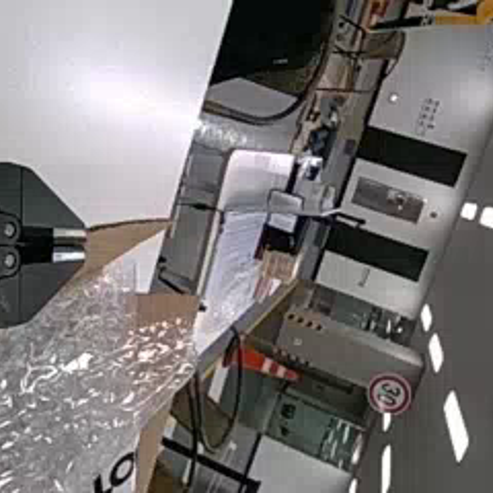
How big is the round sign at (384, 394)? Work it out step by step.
Real size ~ 44.9 cm
Endpoints: (368, 394), (411, 394)
Apparent size = 411 - 368 = 43 px
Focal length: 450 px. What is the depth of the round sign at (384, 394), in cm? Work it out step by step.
Depth = focal length * real size / apparent size = 450 * 44.9 / 43 = 469.9 cm
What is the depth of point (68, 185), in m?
0.372
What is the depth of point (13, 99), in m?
0.296
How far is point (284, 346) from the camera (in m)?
8.291
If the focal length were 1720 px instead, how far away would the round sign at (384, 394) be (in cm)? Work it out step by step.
Depth = focal length * real size / apparent size = 1720 * 44.9 / 43 = 1796.0 cm
